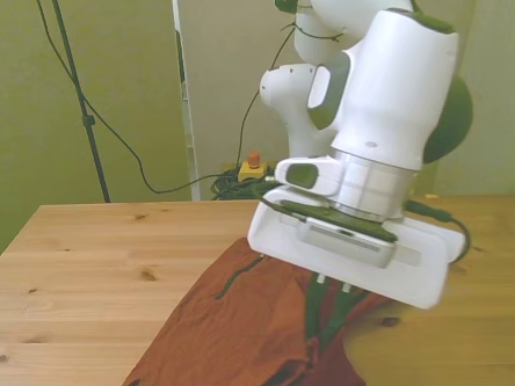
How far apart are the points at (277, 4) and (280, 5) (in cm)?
0.4
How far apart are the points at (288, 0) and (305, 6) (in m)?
0.033
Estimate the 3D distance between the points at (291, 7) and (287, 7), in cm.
0.9
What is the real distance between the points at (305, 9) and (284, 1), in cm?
4.3
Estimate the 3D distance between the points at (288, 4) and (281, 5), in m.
0.015
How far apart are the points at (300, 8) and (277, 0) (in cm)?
4.3
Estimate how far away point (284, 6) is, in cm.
78.7
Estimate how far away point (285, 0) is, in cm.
77.1
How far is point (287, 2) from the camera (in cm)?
77.6
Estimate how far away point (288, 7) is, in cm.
78.8
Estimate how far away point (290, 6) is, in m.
0.783
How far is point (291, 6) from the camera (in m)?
0.783
